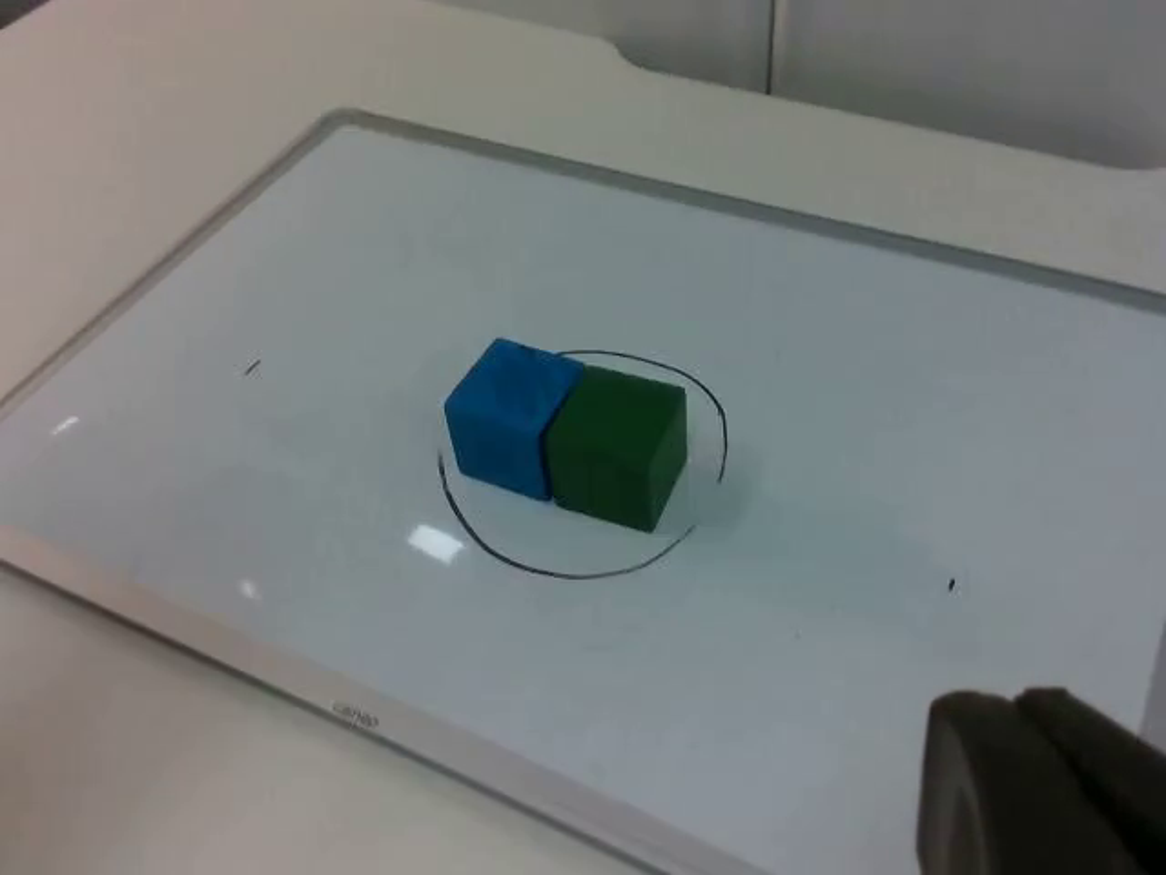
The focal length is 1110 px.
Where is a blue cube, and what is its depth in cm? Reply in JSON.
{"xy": [500, 411], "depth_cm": 48.9}
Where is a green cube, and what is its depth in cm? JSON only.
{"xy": [616, 438], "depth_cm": 47.3}
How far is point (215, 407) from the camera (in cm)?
58.6
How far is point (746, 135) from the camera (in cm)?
70.8
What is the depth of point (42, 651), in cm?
49.4
